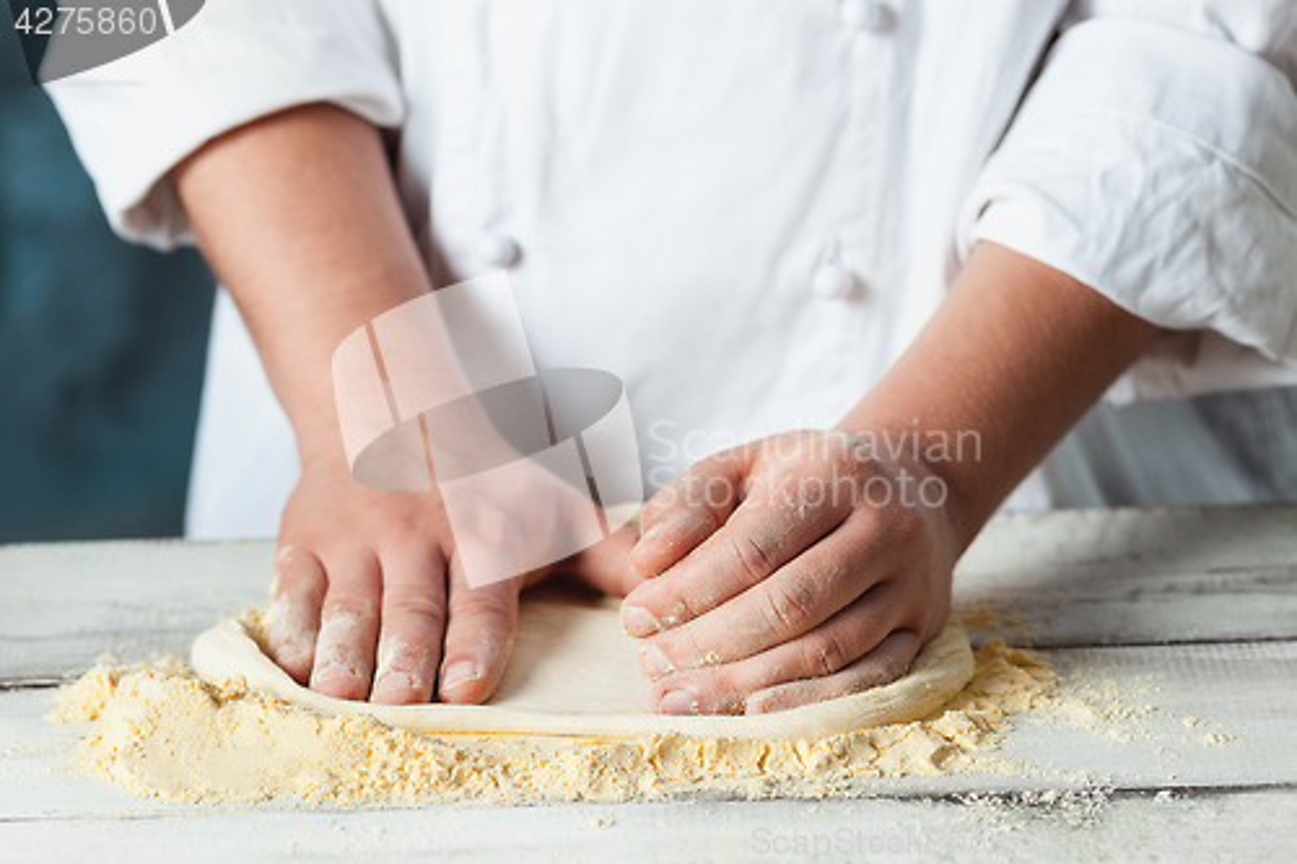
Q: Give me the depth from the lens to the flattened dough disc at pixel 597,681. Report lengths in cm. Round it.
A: 54
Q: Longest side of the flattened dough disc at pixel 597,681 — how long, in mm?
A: 260
